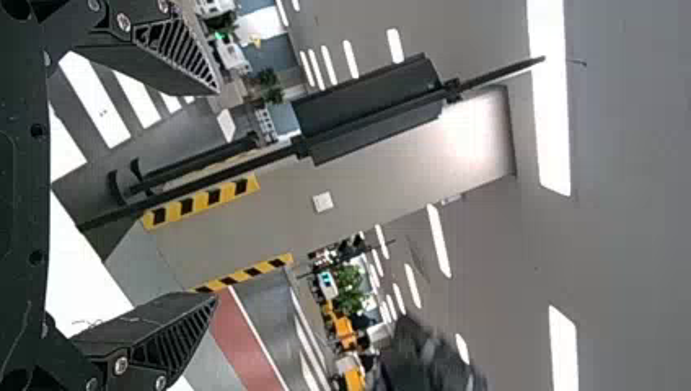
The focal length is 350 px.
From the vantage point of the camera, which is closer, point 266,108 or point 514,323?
point 514,323

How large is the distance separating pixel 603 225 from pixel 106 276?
2492 mm

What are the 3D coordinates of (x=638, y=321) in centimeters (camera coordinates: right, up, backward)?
(178.6, -78.2, -213.6)

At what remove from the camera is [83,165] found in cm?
192.0

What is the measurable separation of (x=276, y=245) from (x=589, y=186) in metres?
2.07

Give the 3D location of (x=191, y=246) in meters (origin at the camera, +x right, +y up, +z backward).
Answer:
(-1.067, -0.365, -2.431)

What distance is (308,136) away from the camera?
162.3cm

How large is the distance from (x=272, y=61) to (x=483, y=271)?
9222mm

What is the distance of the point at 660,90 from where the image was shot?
152.5 centimetres

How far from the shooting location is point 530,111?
238.6 cm

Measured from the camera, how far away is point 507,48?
2.38 meters

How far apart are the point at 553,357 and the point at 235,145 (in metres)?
3.31

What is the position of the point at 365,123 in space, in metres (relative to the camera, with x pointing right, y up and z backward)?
(0.093, 0.331, -1.640)

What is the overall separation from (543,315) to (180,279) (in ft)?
10.06

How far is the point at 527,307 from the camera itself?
11.109 ft

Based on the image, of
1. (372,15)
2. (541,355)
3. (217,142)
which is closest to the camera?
(541,355)

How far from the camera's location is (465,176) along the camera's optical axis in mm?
2709

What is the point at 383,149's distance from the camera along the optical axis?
249.1 centimetres

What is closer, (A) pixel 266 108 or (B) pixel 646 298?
(B) pixel 646 298

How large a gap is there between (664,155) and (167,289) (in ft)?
9.33

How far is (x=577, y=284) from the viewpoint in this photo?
8.379ft

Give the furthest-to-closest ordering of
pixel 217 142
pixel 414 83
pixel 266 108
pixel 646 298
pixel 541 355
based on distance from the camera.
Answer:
pixel 266 108 → pixel 217 142 → pixel 541 355 → pixel 646 298 → pixel 414 83

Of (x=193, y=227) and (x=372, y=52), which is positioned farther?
(x=372, y=52)
